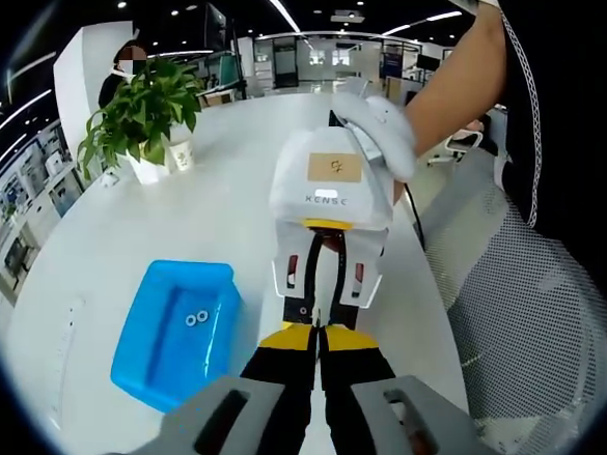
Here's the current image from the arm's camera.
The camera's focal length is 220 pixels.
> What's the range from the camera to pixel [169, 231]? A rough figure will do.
About 35 centimeters
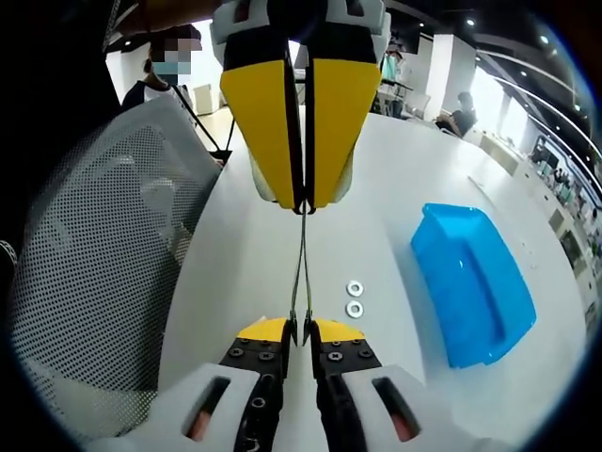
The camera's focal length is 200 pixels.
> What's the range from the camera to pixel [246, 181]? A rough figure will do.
About 27 centimeters
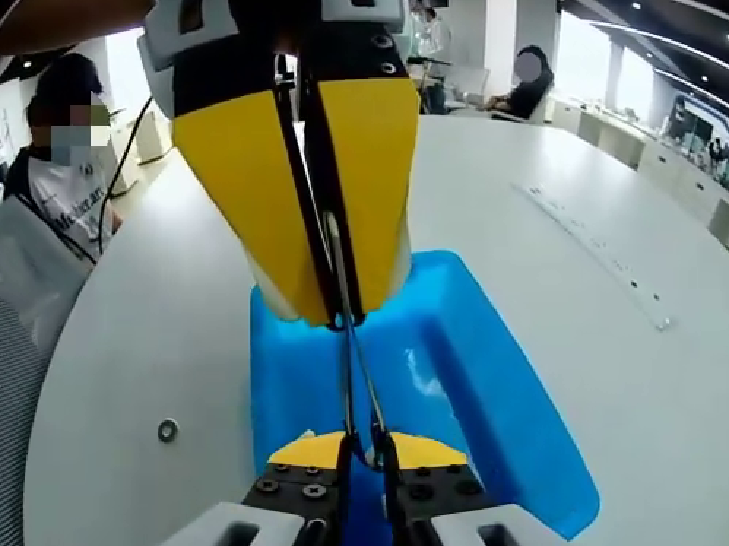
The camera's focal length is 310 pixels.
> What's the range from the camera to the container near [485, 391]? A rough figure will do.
About 15 centimeters
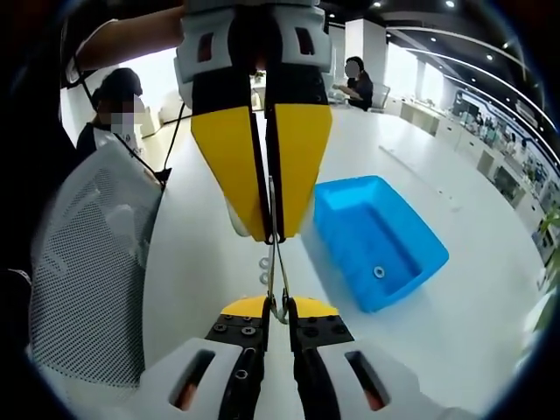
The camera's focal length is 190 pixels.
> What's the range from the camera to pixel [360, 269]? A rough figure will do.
About 16 centimeters
